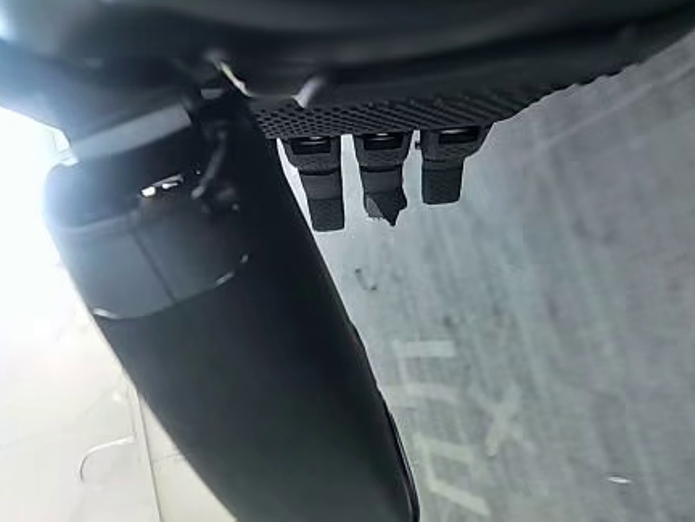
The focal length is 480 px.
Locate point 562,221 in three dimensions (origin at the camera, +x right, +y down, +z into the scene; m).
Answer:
(0.371, -0.069, 0.882)

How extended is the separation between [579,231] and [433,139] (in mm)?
793

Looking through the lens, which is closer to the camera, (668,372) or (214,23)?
(214,23)

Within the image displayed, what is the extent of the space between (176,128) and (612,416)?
96.6 centimetres

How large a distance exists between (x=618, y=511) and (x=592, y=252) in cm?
45.4

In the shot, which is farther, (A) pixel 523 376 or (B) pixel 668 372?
(A) pixel 523 376

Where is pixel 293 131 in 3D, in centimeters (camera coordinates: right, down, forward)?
(-1.1, -2.6, 9.6)

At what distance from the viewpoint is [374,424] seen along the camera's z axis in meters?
0.087

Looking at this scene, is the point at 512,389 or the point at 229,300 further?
the point at 512,389

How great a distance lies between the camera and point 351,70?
61mm

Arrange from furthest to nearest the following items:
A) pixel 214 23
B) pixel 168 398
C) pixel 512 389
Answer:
1. pixel 512 389
2. pixel 168 398
3. pixel 214 23

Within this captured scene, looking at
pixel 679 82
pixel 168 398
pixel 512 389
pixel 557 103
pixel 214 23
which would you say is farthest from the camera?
pixel 512 389

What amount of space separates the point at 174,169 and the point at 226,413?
3.7cm

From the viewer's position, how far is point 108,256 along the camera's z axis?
0.062 metres

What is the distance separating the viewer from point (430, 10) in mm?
53

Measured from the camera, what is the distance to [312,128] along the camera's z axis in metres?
0.100

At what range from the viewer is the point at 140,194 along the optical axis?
61mm

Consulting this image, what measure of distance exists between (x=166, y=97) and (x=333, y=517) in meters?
0.075

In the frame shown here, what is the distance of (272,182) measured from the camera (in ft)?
0.232

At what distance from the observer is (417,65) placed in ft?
0.202

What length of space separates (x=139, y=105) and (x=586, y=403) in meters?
0.994

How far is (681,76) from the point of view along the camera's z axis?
0.670m

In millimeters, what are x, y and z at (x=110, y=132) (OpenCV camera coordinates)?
(-31, -16, 61)
